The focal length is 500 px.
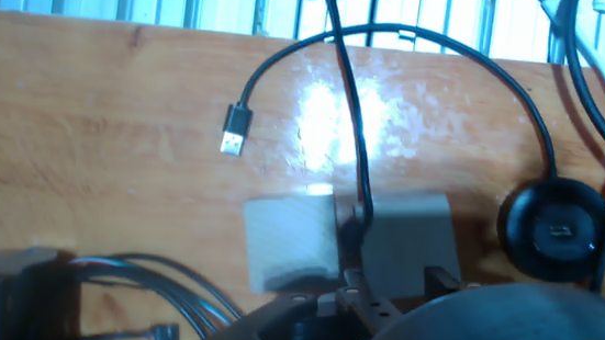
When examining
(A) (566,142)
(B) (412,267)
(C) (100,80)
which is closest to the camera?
(B) (412,267)

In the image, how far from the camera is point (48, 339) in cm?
28.9

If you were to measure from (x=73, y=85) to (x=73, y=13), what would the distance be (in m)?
0.047

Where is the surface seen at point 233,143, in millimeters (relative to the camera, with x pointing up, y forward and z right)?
(17, 309, -43)

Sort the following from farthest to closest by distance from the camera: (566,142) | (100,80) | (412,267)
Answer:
(100,80), (566,142), (412,267)

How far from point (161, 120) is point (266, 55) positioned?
0.079 meters

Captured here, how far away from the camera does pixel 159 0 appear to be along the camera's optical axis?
1.058ft

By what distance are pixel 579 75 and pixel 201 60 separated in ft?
0.729

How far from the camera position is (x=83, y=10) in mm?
327

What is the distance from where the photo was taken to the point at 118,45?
1.059 feet

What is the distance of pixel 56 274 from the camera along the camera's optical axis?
299 mm

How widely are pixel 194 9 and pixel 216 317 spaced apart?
7.76 inches

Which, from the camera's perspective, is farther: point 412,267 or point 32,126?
point 32,126

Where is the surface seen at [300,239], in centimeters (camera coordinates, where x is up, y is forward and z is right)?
(-3.7, 26.3, -0.1)

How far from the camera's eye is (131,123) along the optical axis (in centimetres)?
32.2

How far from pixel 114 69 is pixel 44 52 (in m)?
0.049

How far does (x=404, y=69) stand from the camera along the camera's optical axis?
1.007ft

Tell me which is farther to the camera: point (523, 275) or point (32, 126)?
point (32, 126)

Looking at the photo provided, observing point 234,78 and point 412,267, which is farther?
point 234,78

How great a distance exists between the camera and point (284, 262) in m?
0.264

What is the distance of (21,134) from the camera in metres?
0.329

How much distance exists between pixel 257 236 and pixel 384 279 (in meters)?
0.070

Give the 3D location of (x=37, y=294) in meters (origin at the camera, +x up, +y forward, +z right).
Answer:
(-0.068, 0.275, -0.145)
